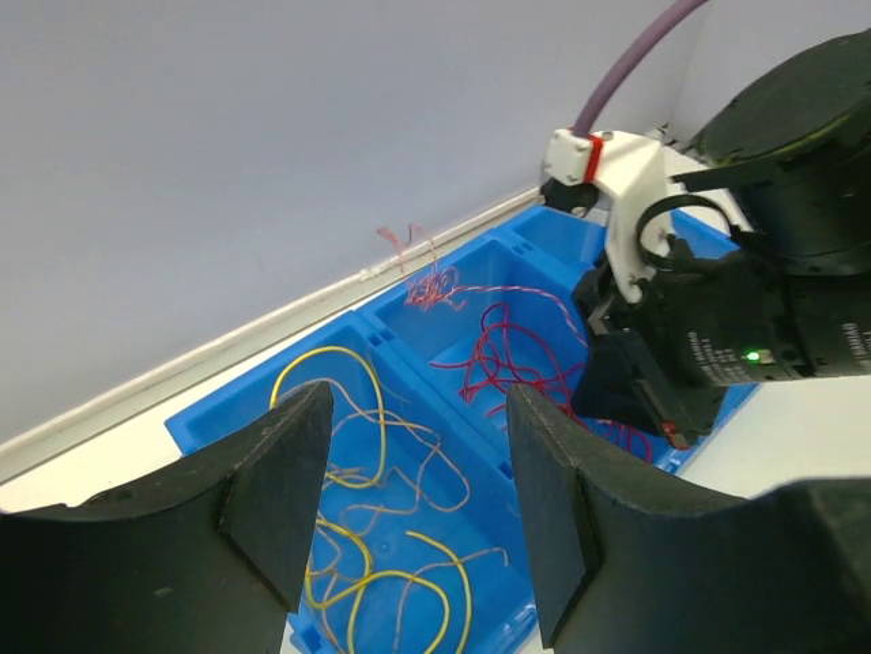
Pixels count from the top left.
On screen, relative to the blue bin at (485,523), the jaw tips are higher.
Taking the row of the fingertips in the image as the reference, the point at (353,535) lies below it.
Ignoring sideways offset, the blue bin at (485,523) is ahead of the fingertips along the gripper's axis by 5 centimeters.
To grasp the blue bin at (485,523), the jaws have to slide right.
